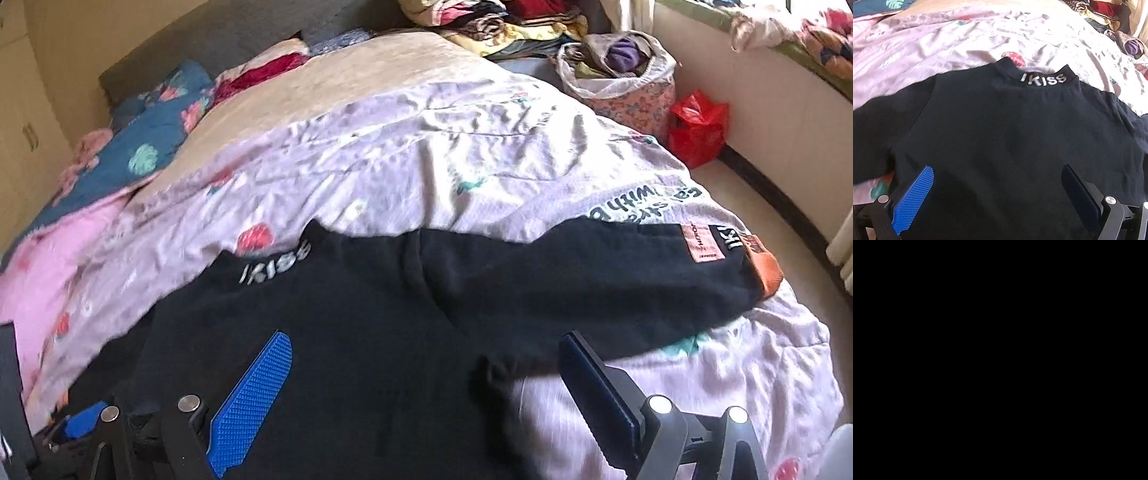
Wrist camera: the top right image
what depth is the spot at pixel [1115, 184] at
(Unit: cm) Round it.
About 17cm from the camera.
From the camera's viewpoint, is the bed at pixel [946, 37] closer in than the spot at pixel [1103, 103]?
No
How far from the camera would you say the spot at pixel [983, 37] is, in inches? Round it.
Depth: 14in.
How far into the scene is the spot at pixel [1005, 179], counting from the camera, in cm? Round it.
Roughly 17cm from the viewpoint.
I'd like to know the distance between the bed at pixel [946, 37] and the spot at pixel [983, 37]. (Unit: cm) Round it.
Just about 10cm.
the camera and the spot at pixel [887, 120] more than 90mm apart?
Yes
